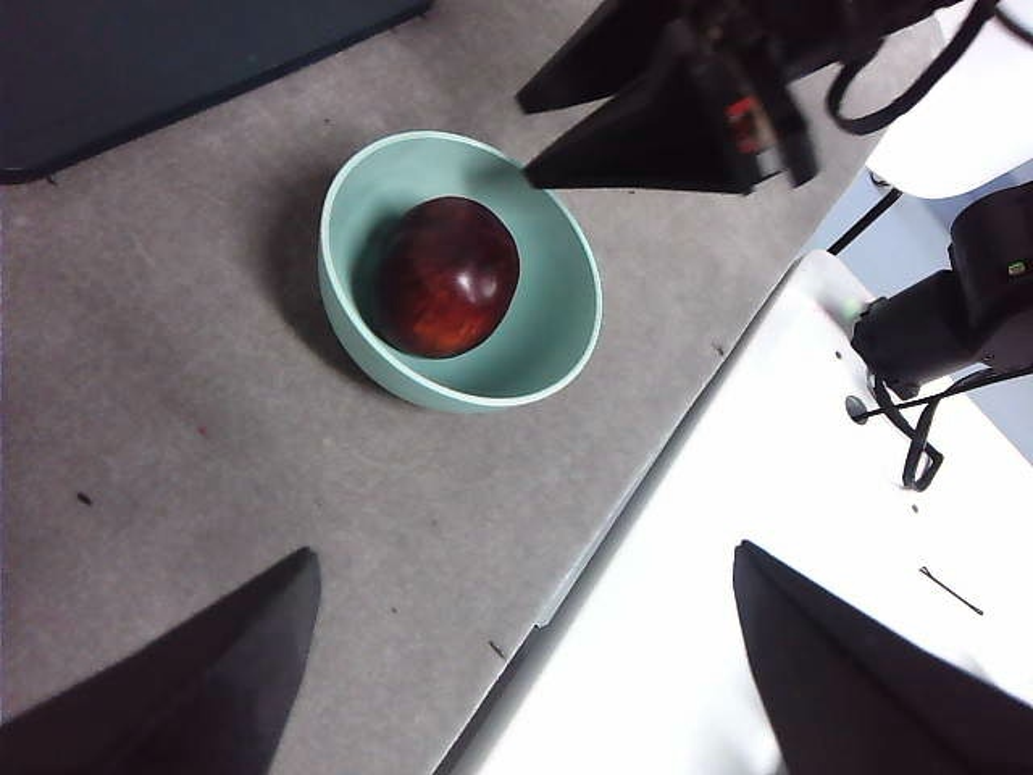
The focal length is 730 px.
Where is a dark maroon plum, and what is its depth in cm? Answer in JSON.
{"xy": [447, 276], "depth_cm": 28.1}
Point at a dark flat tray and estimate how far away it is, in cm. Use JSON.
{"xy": [160, 65], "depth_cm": 30.8}
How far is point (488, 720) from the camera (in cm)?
28.5
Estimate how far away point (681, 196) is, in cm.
45.7
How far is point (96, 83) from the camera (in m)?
0.292
